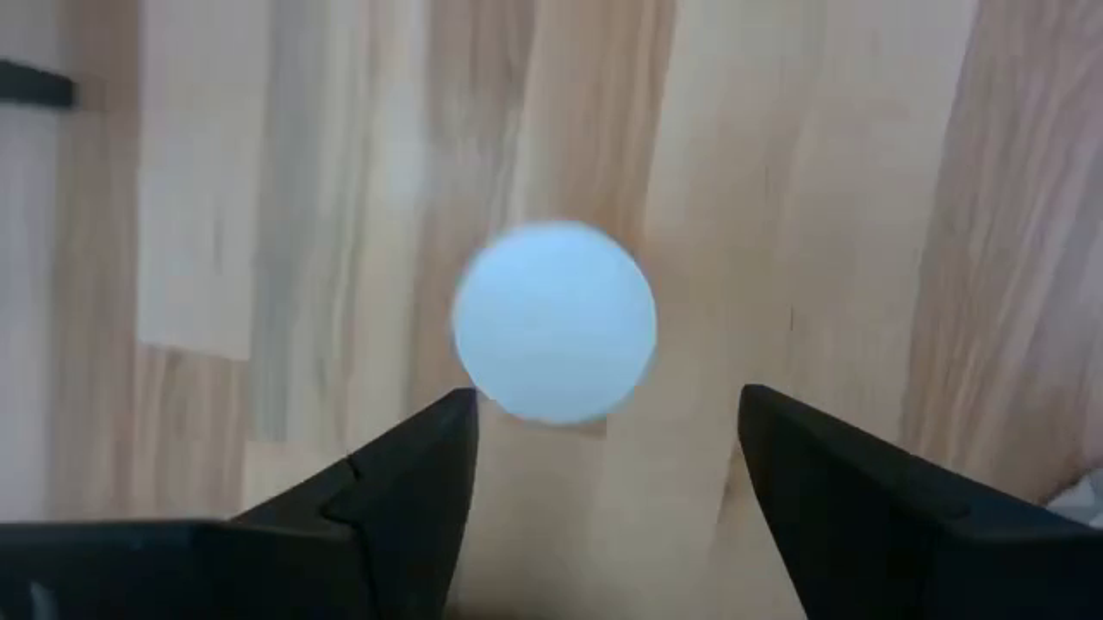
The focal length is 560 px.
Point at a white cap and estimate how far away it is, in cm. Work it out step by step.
Location: (552, 322)
Edges: (554, 221), (554, 422)
Apparent span = 422 − 221 = 201 px
Actual span ≈ 4.6 cm
Depth = focal length × actual span / apparent span = 560 × 4.6 / 201 = 12.8 cm
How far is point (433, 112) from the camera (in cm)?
18.6
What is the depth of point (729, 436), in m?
0.193
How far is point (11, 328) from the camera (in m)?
0.208
